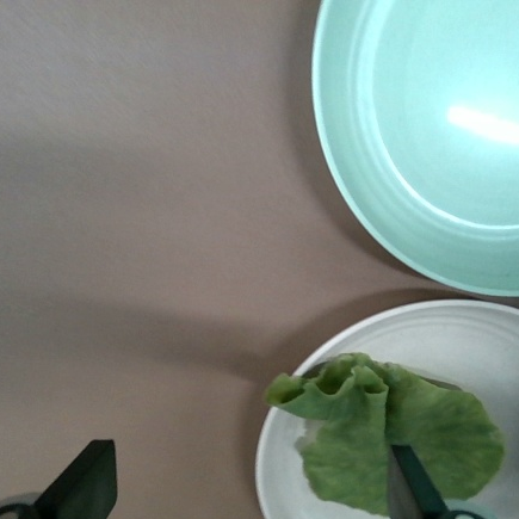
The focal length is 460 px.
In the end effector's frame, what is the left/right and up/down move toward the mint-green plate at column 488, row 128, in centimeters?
Go 10.8 cm to the right and 13.5 cm up.
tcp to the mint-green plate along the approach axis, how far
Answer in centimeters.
6.6 cm forward.
